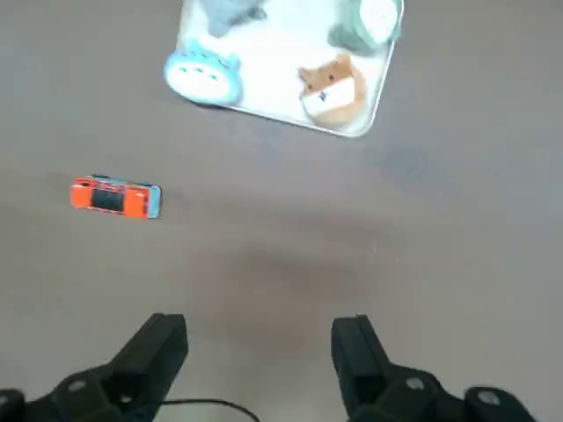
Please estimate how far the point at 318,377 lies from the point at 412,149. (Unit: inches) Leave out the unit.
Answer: 16.4
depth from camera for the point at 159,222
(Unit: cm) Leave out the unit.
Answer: 55.2
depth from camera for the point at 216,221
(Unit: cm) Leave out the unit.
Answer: 54.9
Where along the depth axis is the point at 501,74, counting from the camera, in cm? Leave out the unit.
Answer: 49.8
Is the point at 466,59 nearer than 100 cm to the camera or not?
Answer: yes
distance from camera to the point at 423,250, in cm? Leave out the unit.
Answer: 54.8
